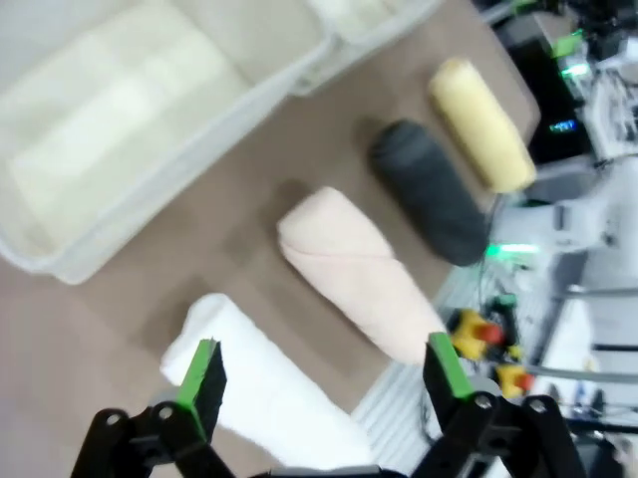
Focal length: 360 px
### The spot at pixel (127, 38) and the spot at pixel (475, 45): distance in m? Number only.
0.620

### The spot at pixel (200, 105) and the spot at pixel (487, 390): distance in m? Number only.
0.343

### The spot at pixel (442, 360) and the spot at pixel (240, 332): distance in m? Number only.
0.188

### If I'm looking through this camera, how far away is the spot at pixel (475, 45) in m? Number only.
0.598

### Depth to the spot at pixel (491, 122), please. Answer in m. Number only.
0.460

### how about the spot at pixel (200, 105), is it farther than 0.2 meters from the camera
yep

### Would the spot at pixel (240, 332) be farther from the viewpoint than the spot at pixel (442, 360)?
yep

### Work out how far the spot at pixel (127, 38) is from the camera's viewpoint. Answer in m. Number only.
0.294

